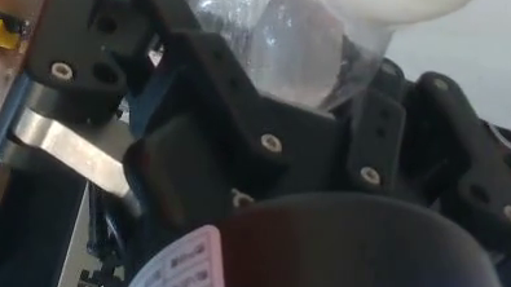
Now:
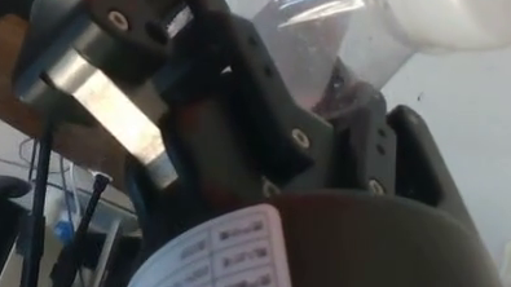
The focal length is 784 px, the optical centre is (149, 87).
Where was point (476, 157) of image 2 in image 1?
[486, 38]
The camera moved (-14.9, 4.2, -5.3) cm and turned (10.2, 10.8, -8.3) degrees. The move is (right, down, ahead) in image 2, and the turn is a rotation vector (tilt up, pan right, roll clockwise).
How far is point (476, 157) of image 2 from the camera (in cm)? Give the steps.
In image 1: (486, 38)
Lens distortion: small
With the camera's turn undone = (486, 38) rotated by (-10.2, -10.8, 8.3) degrees = (318, 213)
Shift in x = 318 - 476 = -158 px
Pixels from centre = 318 - 149 = 169 px
Depth = (focal length * move right - pixels from centre * move ahead) / shift = (784 * (-14.9) - 169 * (-5.3)) / (-158) = (-11681.6 - (-895.7)) / (-158) = -10785.9 / (-158) = 68.3 cm
